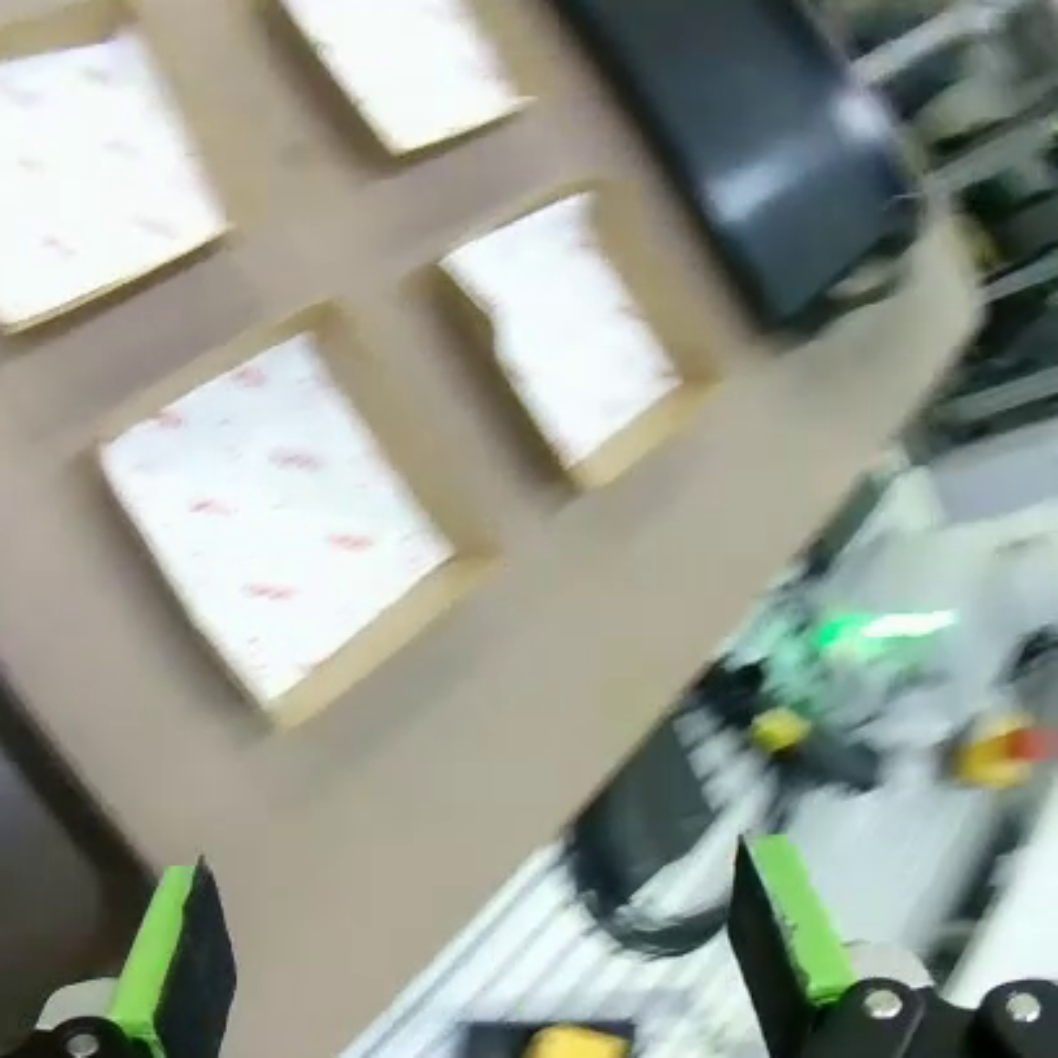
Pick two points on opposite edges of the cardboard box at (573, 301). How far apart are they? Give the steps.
Actual span ≈ 15.5 cm
Edge pixels: (509, 211), (669, 436)
Span in the image = √((669 − 509)² + (436 − 211)²) = 276 px
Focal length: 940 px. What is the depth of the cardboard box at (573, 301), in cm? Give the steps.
Depth = focal length × actual span ÷ span in the image = 940 × 15.5 ÷ 276 = 52.8 cm
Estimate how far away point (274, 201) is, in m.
0.43
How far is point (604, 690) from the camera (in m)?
0.50
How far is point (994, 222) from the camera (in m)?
1.84
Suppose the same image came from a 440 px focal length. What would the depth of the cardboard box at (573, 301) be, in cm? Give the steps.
Depth = focal length × actual span ÷ span in the image = 440 × 15.5 ÷ 276 = 24.7 cm
